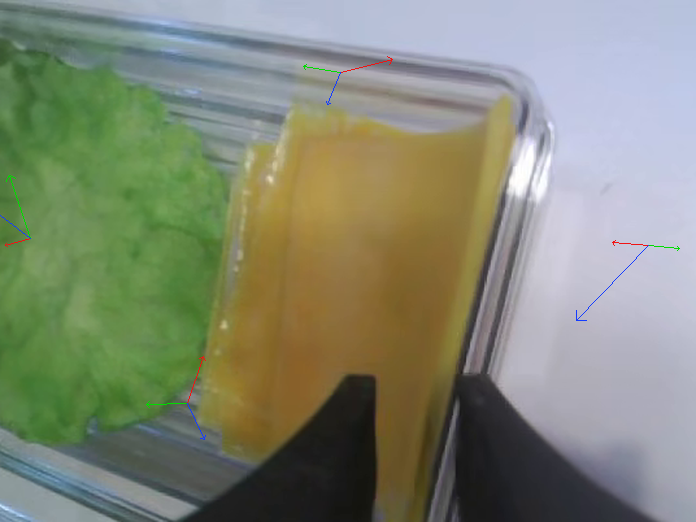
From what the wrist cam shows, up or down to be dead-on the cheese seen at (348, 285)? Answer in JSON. {"value": "up"}
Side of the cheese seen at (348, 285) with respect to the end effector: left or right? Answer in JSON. {"value": "left"}
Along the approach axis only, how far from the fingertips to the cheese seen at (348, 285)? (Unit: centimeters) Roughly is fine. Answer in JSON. {"value_cm": 5}
